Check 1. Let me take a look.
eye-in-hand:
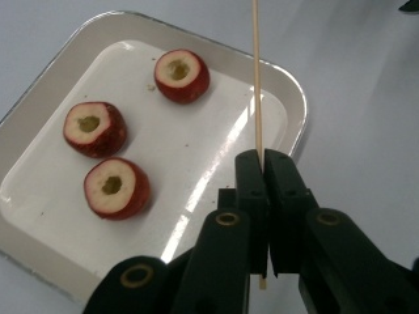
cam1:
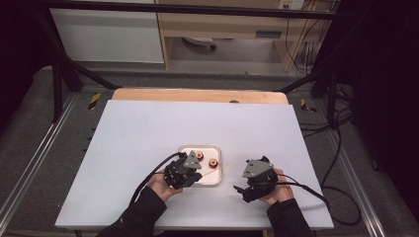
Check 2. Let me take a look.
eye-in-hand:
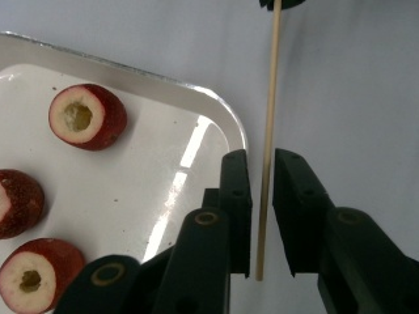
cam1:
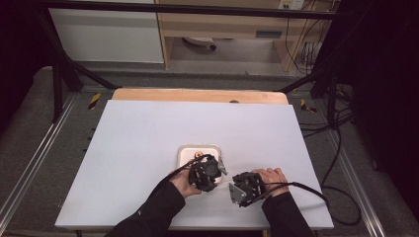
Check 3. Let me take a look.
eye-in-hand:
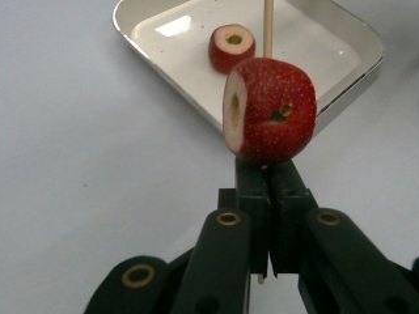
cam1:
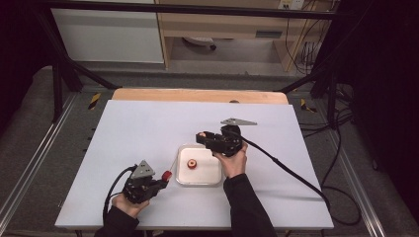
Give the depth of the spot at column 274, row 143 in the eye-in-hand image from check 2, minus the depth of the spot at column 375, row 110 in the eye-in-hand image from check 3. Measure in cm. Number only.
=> -5.2
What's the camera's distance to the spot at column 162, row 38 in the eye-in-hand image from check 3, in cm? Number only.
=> 20.4
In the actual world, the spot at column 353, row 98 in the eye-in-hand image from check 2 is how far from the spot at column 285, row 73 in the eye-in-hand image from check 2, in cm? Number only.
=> 3.5
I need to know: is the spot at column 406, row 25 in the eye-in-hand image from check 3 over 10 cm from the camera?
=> Yes
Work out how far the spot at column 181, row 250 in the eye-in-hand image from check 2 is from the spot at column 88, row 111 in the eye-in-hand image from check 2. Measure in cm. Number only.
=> 9.6
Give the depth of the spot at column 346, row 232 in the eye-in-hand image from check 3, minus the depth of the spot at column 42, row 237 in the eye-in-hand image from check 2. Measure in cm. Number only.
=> -8.2
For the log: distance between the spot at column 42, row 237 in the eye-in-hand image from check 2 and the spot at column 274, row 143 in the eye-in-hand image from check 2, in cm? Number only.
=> 12.3
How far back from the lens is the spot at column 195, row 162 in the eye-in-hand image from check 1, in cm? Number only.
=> 16.1
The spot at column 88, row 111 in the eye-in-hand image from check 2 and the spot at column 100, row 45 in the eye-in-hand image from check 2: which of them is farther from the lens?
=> spot at column 100, row 45 in the eye-in-hand image from check 2
